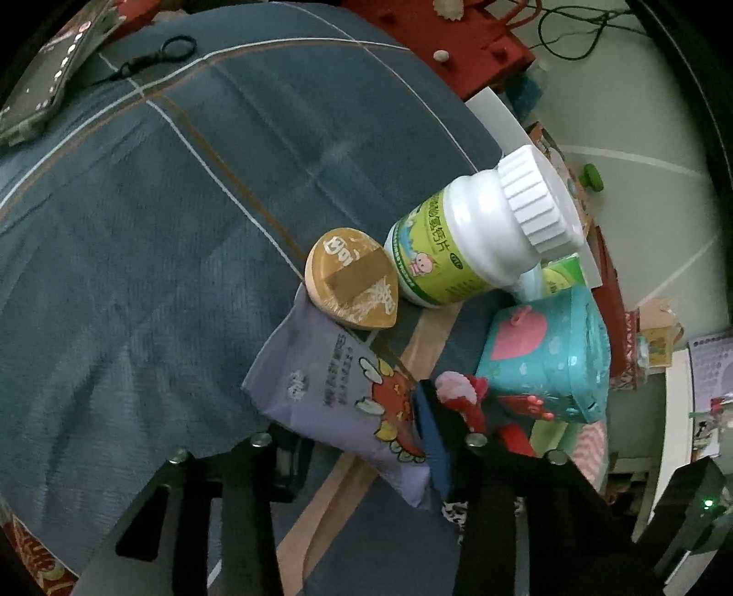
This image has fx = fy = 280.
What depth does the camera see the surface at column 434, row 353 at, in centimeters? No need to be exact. The depth is 17 cm.
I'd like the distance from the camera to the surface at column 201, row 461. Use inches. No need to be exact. Somewhere near 3 in.
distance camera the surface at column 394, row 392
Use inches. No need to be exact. Around 5 in.
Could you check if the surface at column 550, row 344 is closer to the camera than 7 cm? No
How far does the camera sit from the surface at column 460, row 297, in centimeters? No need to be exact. I'd say 14 cm.
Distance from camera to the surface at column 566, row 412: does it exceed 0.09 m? Yes
